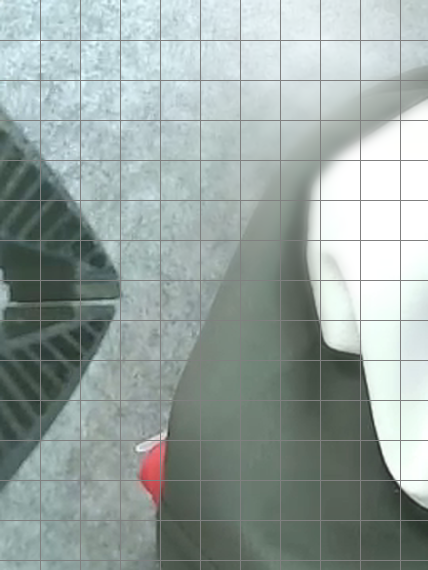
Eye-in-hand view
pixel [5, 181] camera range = 9.9 cm
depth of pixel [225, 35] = 25.4 cm
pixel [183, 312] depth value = 21.4 cm
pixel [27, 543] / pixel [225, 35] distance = 17.7 cm
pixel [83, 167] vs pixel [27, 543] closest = pixel [27, 543]
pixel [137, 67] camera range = 25.0 cm
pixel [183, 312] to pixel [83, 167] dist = 6.1 cm
